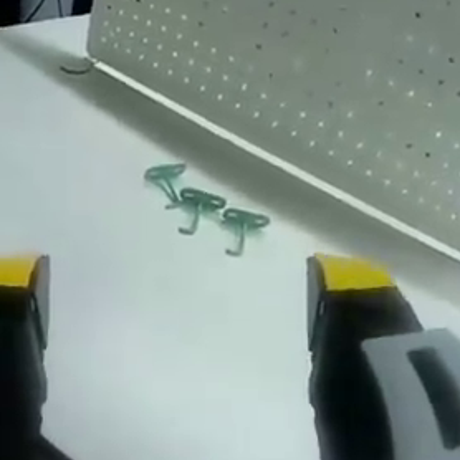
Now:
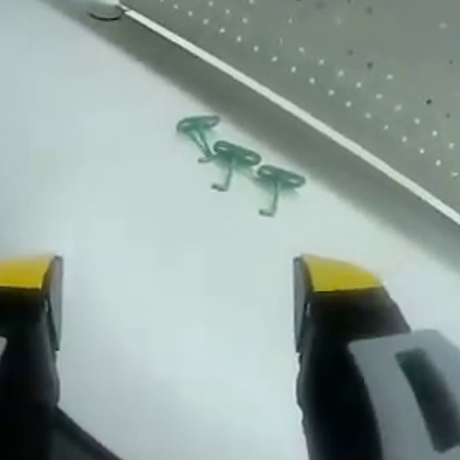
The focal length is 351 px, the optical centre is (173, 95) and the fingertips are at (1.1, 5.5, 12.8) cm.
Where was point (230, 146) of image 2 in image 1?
[196, 192]
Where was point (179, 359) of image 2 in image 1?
[153, 389]
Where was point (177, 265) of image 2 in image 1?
[147, 304]
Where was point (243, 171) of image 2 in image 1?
[209, 215]
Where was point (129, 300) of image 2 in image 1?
[103, 336]
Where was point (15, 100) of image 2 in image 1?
out of view
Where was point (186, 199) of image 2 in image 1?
[154, 243]
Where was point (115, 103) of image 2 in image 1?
[85, 155]
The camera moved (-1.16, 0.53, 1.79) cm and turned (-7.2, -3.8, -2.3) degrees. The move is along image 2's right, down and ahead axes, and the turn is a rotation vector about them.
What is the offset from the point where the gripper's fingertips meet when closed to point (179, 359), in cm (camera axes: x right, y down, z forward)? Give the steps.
In image 1: (153, 389)
Lens distortion: too large to triangulate
Estimated depth ≈ 16.3 cm
Right of the camera ≈ 0.4 cm
Down from the camera ≈ 15.6 cm
Offset = (right, down, depth) - fingertips = (0.4, 15.6, 16.3) - (1.1, 5.5, 12.8) = (-0.7, 10.1, 3.5) cm
Between the fingers? no
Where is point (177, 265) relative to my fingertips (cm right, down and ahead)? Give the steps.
In image 1: (147, 304)
Lens distortion: too large to triangulate
Estimated depth ≈ 22.0 cm
Right of the camera ≈ 0.3 cm
Down from the camera ≈ 11.7 cm
Offset = (right, down, depth) - fingertips = (0.3, 11.7, 22.0) - (1.1, 5.5, 12.8) = (-0.8, 6.2, 9.2) cm
Between the fingers? no
